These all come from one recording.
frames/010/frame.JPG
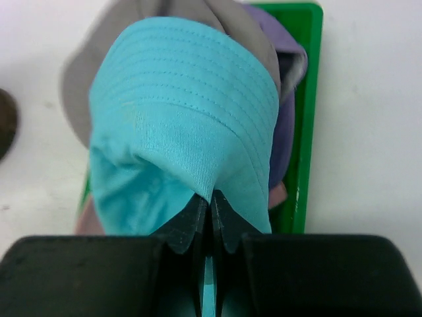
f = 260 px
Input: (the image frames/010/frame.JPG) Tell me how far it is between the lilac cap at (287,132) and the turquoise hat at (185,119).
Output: about 15.8cm
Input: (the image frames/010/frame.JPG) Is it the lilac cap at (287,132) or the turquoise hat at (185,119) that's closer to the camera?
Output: the turquoise hat
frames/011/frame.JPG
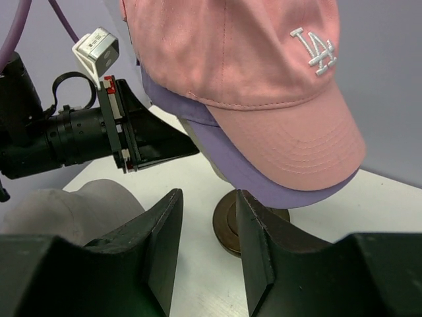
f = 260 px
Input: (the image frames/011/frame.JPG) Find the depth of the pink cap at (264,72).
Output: about 18.4cm
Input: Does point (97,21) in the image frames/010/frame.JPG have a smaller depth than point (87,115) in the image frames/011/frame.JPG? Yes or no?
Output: no
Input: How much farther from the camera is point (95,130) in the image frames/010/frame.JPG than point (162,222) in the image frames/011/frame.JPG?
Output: 5.3cm
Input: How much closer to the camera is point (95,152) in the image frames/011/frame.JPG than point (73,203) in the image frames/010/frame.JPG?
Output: 9.4cm
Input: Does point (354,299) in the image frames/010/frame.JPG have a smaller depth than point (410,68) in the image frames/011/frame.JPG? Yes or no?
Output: yes
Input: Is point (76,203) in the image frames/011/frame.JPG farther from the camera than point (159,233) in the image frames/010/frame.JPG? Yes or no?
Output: yes
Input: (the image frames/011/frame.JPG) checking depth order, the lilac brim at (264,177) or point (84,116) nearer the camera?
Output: the lilac brim at (264,177)
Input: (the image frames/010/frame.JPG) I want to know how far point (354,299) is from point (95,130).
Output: about 14.7cm
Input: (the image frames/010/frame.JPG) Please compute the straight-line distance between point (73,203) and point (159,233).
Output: about 34.3cm
